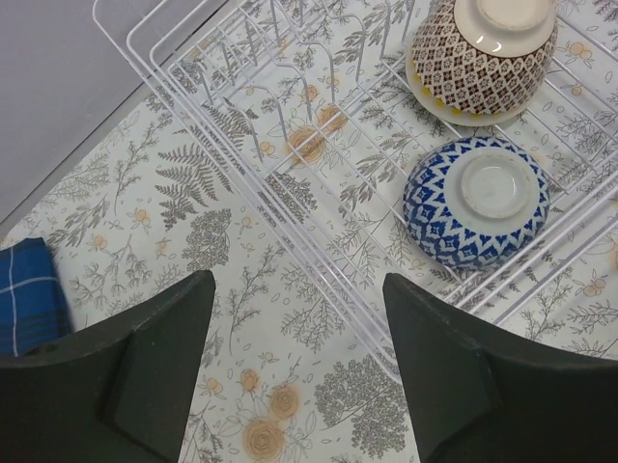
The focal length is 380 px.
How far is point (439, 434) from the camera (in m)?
0.091
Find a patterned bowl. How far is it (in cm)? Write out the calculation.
Location: (477, 195)
Edge pixels: (419, 244), (531, 157)
Span in the image = √((531 − 419)² + (244 − 157)²) = 142 px
True span ≈ 10.7 cm
Depth = focal length × true span / span in the image = 380 × 10.7 / 142 = 28.6 cm
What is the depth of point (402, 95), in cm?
37.7
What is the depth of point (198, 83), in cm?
42.5
